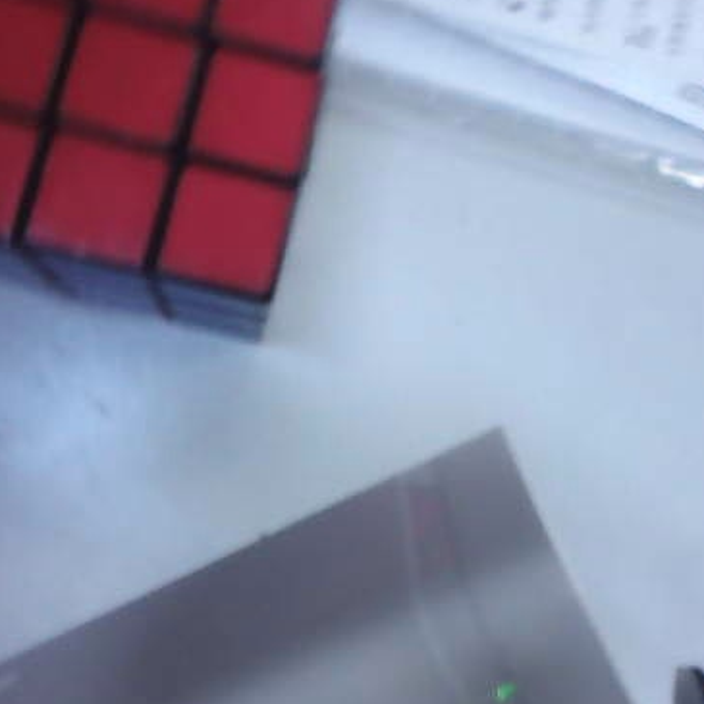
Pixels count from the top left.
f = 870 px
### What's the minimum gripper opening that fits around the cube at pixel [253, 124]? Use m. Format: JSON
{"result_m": 0.017}

